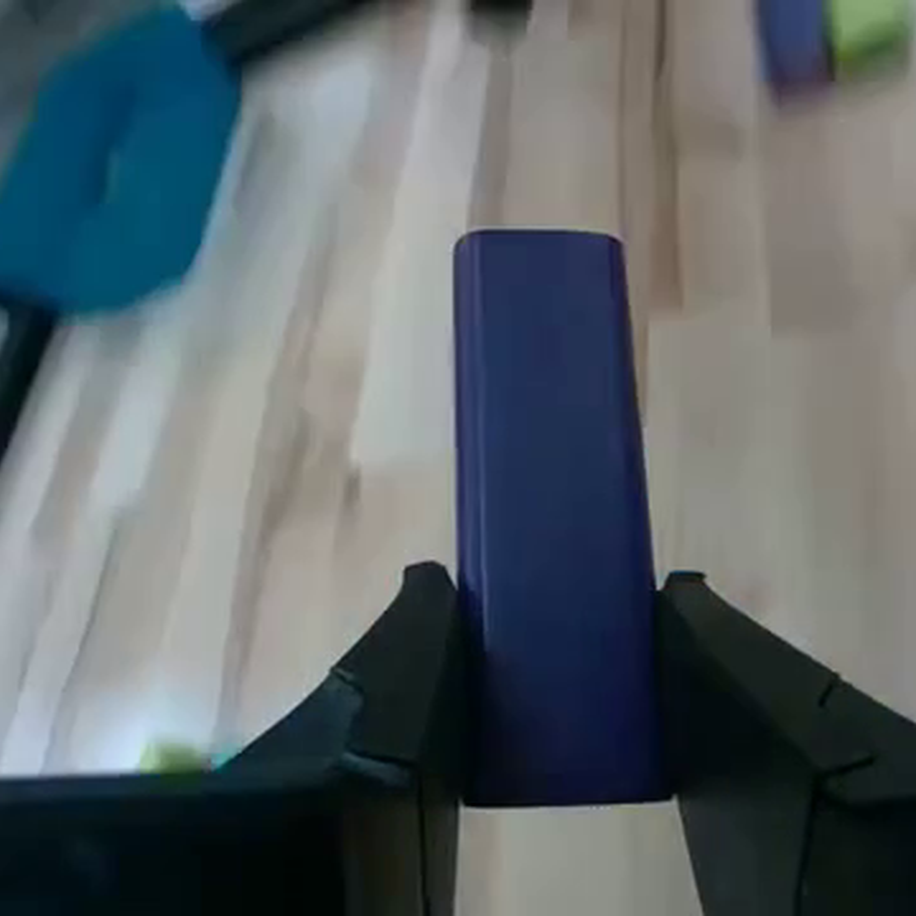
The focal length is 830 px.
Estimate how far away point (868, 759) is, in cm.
6.1
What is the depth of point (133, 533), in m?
0.403
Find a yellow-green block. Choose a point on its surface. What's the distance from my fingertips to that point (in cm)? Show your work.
Where the fingertips would meet: at (569, 610), depth ~ 11.0 cm
Yellow-green block: at (874, 41), depth ~ 29.7 cm
Forward = object depth - fingertip depth = 29.7 - 11.0 = 18.7 cm
Right of the fingertips ~ 12.9 cm
Down from the fingertips ~ -17.4 cm
Straight-line distance = sqrt(forward**2 + right**2 + down**2) = sqrt(18.7**2 + 12.9**2 + (-17.4)**2) = 28.6 cm
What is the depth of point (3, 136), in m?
3.385
